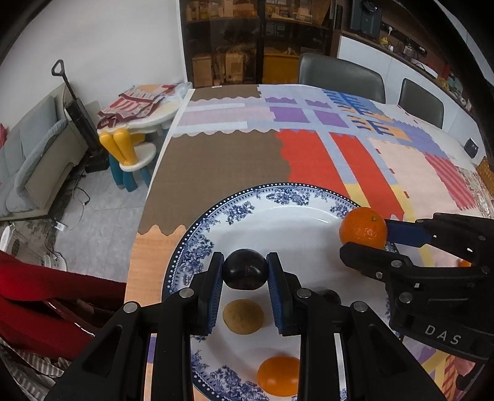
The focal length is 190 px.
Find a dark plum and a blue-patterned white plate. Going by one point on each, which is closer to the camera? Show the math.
Dark plum: at (245, 271), depth ≈ 10.3 cm
Blue-patterned white plate: at (287, 197), depth ≈ 18.7 cm
Compare the depths: 10.3 < 18.7
Closer to the camera: dark plum
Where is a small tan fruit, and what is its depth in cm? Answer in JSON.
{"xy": [243, 316], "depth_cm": 10.9}
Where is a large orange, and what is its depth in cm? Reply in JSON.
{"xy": [363, 228], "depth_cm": 11.2}
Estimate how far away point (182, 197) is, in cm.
20.1
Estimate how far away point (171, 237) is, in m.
0.170
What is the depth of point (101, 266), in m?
0.839
